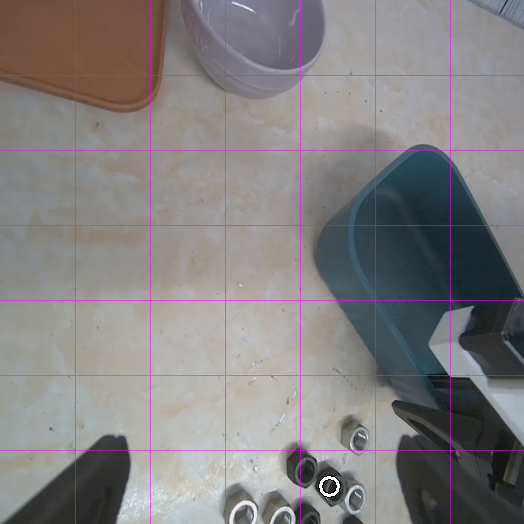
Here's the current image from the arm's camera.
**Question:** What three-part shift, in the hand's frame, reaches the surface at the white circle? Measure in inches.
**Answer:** 2.7 inches to the right, 7.4 inches down and 3.7 inches forward to reach the surface at the white circle.

